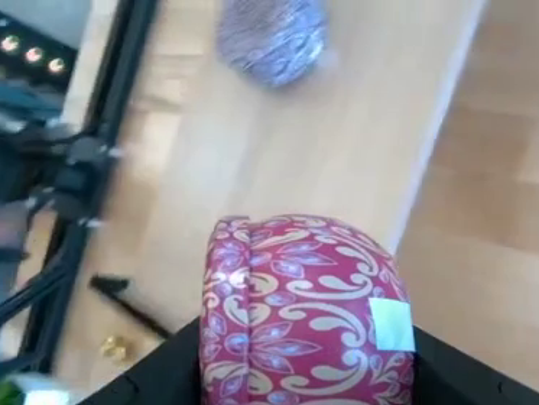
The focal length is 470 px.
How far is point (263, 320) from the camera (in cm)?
7.7
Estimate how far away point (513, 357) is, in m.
0.323
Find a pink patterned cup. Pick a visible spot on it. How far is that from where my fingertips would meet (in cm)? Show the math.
Where the fingertips would meet: pixel (303, 337), depth ≈ 10.9 cm
Pink patterned cup: pixel (307, 349), depth ≈ 7.6 cm
Ahead = object depth − fingertip depth = 7.6 − 10.9 = -3.3 cm
Right of the fingertips ≈ -0.3 cm
Down from the fingertips ≈ -0.4 cm
Total distance = √(ahead² + right² + down²) = √((-3.3)² + (-0.3)² + (-0.4)²) = 3.3 cm
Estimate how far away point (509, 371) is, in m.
0.323
